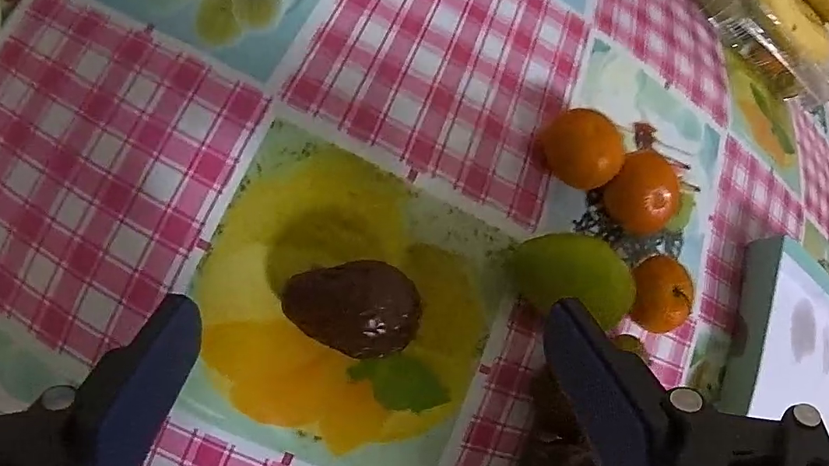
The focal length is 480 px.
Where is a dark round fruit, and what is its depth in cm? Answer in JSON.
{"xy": [353, 307], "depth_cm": 14.0}
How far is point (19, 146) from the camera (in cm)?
14.9
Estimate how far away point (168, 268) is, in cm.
15.4
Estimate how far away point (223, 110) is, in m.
0.174
